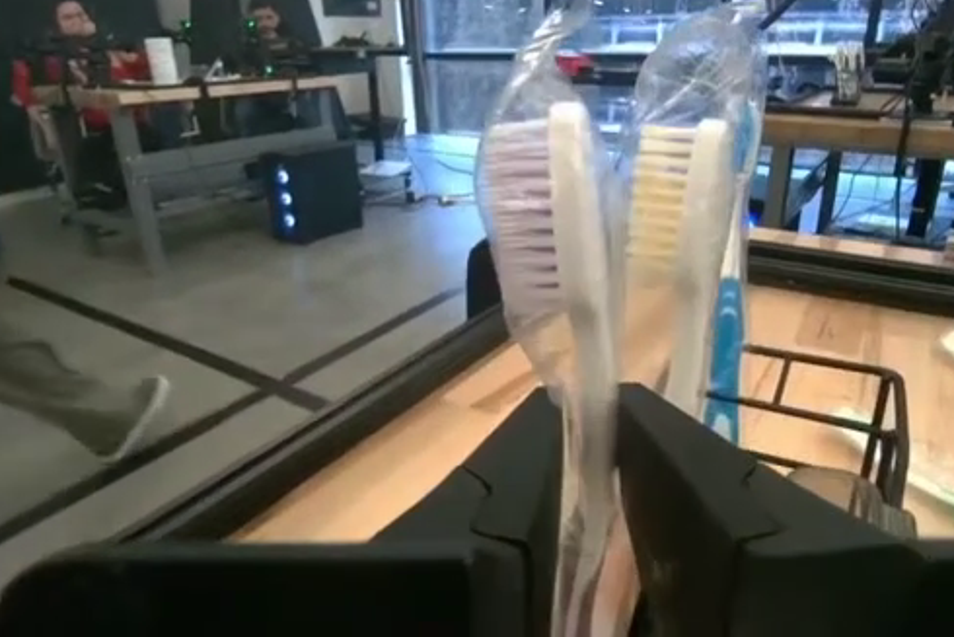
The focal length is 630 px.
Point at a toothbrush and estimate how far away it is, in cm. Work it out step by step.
Pixel: (542, 197)
Opposite edges: (531, 122), (597, 585)
Apparent span = sqrt((597 - 531)**2 + (585 - 122)**2) = 468 px
Real span ~ 7.4 cm
Distance = focal length * real span / apparent span = 630 * 7.4 / 468 = 10.0 cm
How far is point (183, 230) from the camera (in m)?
3.658
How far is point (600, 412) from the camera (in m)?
0.094
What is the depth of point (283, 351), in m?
2.296
